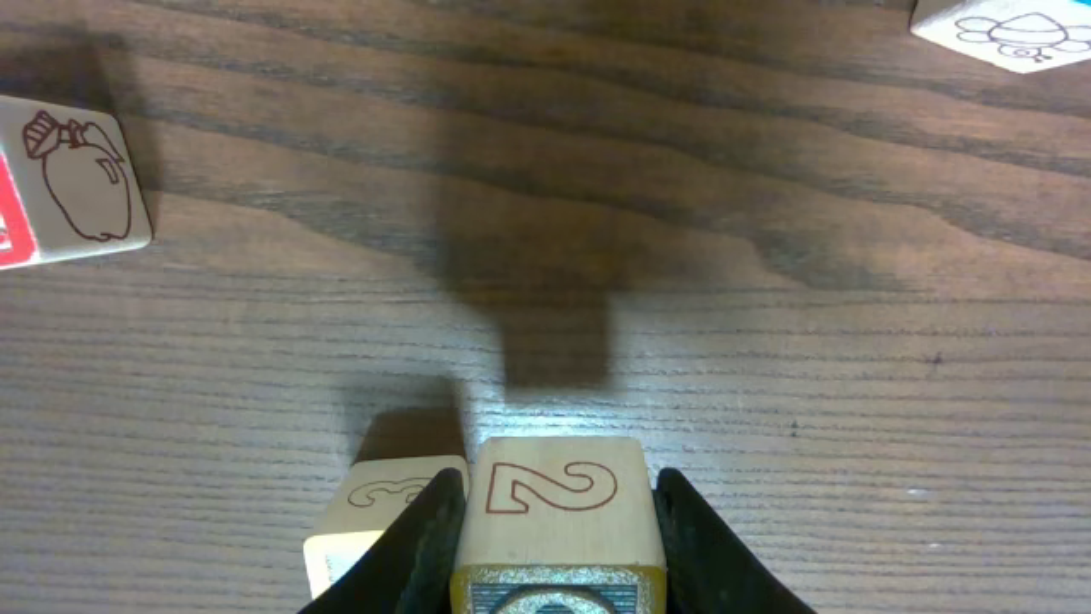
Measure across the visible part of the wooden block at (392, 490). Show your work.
Physical size ≈ 3.6 cm
Endpoints: (305, 552), (441, 456)
Apparent size = sqrt((441 - 305)^2 + (552 - 456)^2) = 166 px
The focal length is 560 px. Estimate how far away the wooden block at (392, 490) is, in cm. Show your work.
Distance from the camera = focal length * physical size / apparent size = 560 * 3.6 / 166 = 12.1 cm
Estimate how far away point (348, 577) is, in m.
0.060
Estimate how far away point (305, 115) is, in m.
0.121
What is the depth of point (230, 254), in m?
0.127
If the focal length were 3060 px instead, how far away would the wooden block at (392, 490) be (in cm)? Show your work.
Distance from the camera = focal length * physical size / apparent size = 3060 * 3.6 / 166 = 66.4 cm
